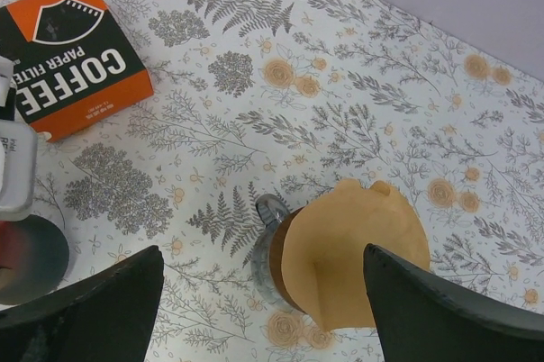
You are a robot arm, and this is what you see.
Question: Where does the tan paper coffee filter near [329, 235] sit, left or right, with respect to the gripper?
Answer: Right, no doubt.

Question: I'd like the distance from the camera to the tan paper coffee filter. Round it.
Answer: 10 inches, roughly.

